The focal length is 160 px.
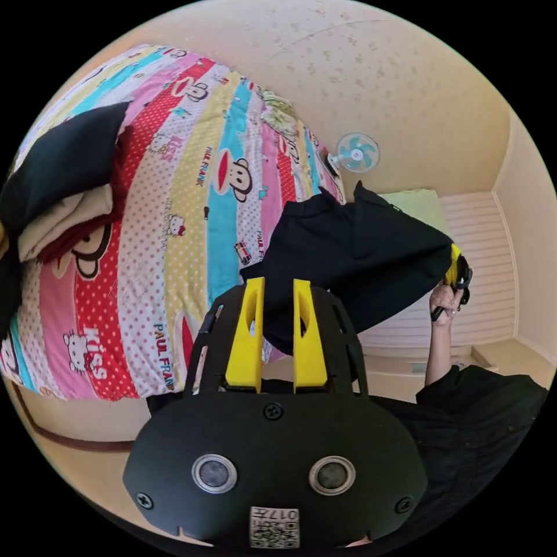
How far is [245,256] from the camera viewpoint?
1.698 feet

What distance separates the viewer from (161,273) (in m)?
0.315

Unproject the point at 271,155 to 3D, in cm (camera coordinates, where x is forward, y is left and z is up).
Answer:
(66.6, 4.8, 63.3)

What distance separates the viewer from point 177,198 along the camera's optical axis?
0.348 metres

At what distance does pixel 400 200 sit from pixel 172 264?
252.9cm

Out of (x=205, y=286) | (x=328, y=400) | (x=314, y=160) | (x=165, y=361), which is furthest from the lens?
(x=314, y=160)

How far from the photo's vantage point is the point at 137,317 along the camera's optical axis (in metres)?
0.263

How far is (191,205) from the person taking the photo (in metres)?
0.382

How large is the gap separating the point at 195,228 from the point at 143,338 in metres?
0.300

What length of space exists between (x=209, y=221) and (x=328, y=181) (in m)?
1.113

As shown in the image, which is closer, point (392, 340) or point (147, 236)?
point (147, 236)

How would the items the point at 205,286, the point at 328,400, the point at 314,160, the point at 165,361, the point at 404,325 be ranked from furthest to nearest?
1. the point at 404,325
2. the point at 314,160
3. the point at 205,286
4. the point at 165,361
5. the point at 328,400

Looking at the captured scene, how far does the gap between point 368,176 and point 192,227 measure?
6.844 feet

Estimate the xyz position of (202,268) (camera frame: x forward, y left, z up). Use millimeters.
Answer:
(398, 206, 40)

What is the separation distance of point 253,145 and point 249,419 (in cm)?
87.1

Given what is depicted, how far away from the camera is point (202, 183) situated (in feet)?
1.331

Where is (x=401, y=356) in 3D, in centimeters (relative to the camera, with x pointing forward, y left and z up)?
(195.4, -183.7, -111.3)

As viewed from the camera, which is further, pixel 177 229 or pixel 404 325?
pixel 404 325

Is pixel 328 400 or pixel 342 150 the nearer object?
pixel 328 400

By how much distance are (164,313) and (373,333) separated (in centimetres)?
286.9

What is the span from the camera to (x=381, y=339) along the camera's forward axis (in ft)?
7.555

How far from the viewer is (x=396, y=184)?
157.9cm

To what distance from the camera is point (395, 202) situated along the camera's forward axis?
1716 millimetres
